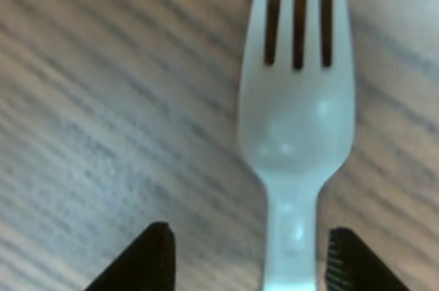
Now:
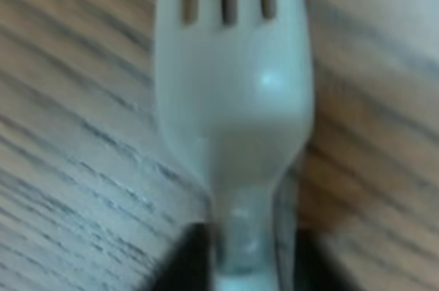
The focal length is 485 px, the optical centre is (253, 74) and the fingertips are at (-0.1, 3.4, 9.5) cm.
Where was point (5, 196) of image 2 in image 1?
[57, 138]
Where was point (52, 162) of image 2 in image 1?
[101, 112]
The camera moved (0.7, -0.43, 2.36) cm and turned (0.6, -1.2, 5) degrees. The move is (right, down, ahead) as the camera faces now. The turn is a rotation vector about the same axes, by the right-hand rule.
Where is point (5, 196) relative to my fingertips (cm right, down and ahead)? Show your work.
Match in image 1: (57, 138)
Lens distortion: small
With the camera's turn undone = (57, 138) rotated by (-0.6, 1.2, -5) degrees = (75, 159)
Disparity in x = 75 − 5 = 70 px
Pixels from centre = 75 − 253 = -178 px
Depth = (focal length × move right − pixels from centre × move ahead) / disparity = (485 × 0.7 − (-178) × 2.36) / 70 = (339.5 − (-420.08)) / 70 = 759.58 / 70 = 10.9 cm
Right of the camera = (x − centre x) × depth / focal length = (5 − 253) × 10.9 / 485 = -5.6 cm
Down from the camera = (y − centre y) × depth / focal length = (196 − 74) × 10.9 / 485 = 2.7 cm
From the fingertips = (right, down, depth) − fingertips = (-5.6, 2.7, 10.9) − (-0.1, 3.4, 9.5) = (-5.5, -0.7, 1.4) cm
Between the fingers? no
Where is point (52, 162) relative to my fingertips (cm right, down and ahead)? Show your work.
Match in image 1: (101, 112)
Lens distortion: small
With the camera's turn undone = (101, 112) rotated by (-0.6, 1.2, -5) degrees = (116, 129)
Disparity in x = 116 − 52 = 64 px
Pixels from centre = 116 − 253 = -137 px
Depth = (focal length × move right − pixels from centre × move ahead) / disparity = (485 × 0.7 − (-137) × 2.36) / 64 = (339.5 − (-323.32)) / 64 = 662.82 / 64 = 10.4 cm
Right of the camera = (x − centre x) × depth / focal length = (52 − 253) × 10.4 / 485 = -4.3 cm
Down from the camera = (y − centre y) × depth / focal length = (162 − 74) × 10.4 / 485 = 1.9 cm
From the fingertips = (right, down, depth) − fingertips = (-4.3, 1.9, 10.4) − (-0.1, 3.4, 9.5) = (-4.2, -1.5, 0.9) cm
Between the fingers? maybe
